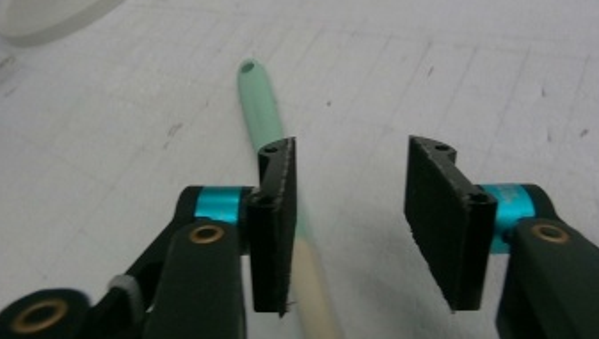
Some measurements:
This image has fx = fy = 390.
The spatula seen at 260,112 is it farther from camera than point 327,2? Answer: No.
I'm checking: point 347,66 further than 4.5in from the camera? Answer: Yes.
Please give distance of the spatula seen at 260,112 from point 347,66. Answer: That's roughly 1.8in.
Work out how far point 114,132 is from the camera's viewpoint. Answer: Roughly 8.6in from the viewpoint.
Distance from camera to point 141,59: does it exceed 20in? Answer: No.
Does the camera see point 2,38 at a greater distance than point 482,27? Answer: Yes.
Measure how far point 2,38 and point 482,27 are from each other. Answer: Roughly 16.3in.
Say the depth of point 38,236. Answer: It's about 7.8in away.
